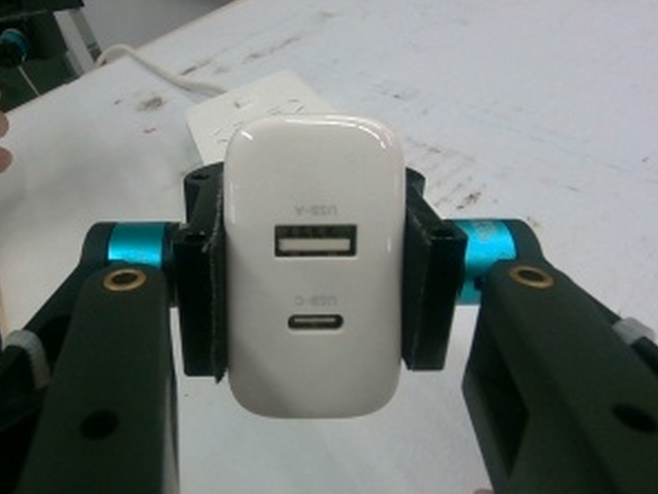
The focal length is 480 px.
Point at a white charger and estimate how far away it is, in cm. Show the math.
Pixel: (315, 167)
Edges: (314, 116), (314, 417)
Apparent size = 417 - 116 = 301 px
True size ~ 5.9 cm
Depth = focal length * true size / apparent size = 480 * 5.9 / 301 = 9.4 cm
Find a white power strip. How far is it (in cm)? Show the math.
Pixel: (275, 96)
Edges: (195, 139), (309, 89)
Apparent size = sqrt((309 - 195)**2 + (139 - 89)**2) = 124 px
True size ~ 8.3 cm
Depth = focal length * true size / apparent size = 480 * 8.3 / 124 = 32.1 cm
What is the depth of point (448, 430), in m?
0.168
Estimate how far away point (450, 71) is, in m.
0.350
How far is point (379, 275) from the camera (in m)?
0.093
